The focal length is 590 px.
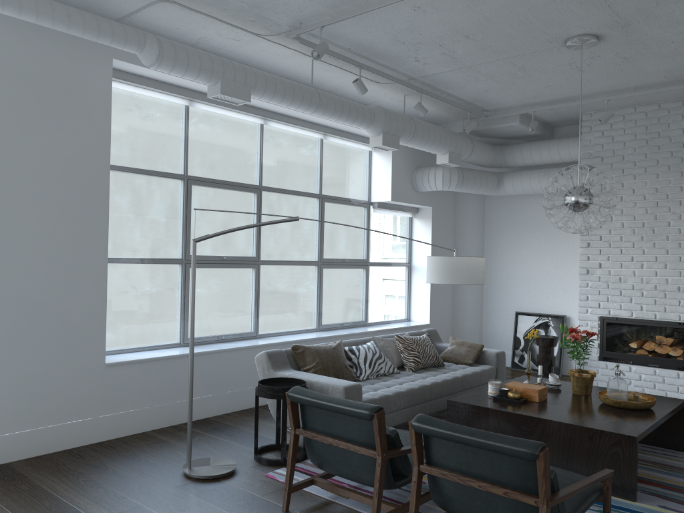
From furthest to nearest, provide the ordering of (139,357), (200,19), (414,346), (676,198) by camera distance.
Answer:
(676,198), (414,346), (139,357), (200,19)

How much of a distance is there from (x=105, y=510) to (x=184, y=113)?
14.3 m

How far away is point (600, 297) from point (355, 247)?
21.3 metres

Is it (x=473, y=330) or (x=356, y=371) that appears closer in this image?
(x=356, y=371)

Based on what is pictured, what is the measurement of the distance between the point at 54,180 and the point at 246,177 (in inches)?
771

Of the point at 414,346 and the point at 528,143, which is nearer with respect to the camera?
the point at 414,346

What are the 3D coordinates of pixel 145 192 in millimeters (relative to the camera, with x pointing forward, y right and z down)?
(19464, -6442, -2096)

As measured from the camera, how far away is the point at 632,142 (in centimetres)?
662

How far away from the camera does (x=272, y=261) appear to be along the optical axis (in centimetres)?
627

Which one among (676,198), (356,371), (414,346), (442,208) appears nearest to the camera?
(356,371)

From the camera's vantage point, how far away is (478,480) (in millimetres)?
2636

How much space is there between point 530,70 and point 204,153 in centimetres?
1780

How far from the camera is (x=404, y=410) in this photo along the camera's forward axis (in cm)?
471

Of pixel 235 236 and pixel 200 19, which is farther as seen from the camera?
pixel 235 236

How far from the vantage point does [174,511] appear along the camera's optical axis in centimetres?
331

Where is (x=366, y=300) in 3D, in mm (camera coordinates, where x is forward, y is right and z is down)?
(7450, 307, 559)

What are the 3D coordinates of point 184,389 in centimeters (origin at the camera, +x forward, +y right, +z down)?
(507, -135, 114)

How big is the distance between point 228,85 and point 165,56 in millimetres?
558

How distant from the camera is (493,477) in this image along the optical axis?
260 cm

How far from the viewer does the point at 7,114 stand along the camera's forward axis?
13.1 ft

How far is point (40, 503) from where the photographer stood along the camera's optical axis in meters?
3.36

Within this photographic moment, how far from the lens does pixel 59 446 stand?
4266mm

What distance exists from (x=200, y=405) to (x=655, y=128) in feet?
18.2
